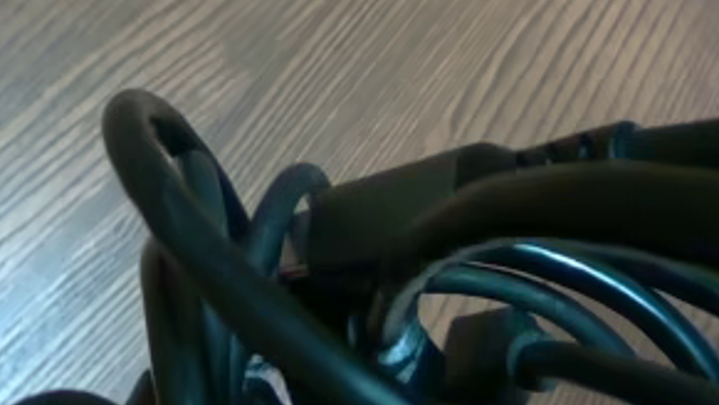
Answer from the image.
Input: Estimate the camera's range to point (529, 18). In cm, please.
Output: approximately 49.3 cm
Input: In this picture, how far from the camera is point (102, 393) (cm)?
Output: approximately 33.9 cm
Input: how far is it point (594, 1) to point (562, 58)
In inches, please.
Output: approximately 2.1 in
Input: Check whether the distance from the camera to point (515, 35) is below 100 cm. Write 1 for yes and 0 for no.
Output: 1
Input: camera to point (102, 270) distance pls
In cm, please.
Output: approximately 35.6 cm
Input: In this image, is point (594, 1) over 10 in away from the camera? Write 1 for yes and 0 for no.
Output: 1
